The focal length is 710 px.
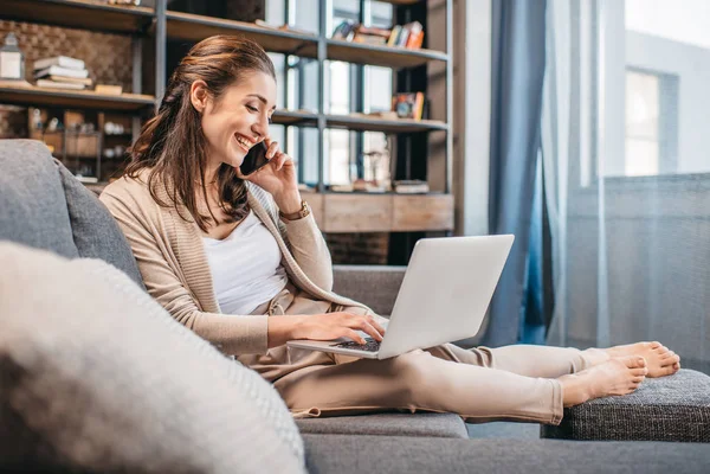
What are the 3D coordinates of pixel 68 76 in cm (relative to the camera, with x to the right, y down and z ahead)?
(-128, -72, 315)

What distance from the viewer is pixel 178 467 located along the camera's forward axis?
19.2 inches

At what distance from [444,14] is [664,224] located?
1707mm

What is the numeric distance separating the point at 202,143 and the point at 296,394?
25.7 inches

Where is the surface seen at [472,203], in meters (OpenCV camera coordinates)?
(0.68, -0.19, 4.07)

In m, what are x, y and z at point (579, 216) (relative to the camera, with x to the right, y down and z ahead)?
(1.07, -0.10, 3.38)

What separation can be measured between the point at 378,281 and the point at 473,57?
7.22ft

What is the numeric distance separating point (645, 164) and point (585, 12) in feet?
2.61

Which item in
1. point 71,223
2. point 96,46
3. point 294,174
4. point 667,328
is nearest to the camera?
point 71,223

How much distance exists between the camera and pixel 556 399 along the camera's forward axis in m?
1.31

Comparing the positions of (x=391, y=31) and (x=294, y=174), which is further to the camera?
(x=391, y=31)

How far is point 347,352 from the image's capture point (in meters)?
1.15

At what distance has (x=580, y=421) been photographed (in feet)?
4.40

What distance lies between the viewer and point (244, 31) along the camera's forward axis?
346 centimetres

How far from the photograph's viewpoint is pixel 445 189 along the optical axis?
392cm

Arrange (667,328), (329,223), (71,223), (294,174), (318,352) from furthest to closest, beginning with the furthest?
1. (329,223)
2. (667,328)
3. (294,174)
4. (318,352)
5. (71,223)

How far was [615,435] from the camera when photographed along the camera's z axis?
4.37 ft

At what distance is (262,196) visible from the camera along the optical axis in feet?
5.74

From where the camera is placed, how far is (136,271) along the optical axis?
1.27 m

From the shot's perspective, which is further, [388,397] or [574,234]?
[574,234]

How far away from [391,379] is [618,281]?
2248 mm

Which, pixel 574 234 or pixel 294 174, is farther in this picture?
pixel 574 234

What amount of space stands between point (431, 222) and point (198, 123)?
7.58ft
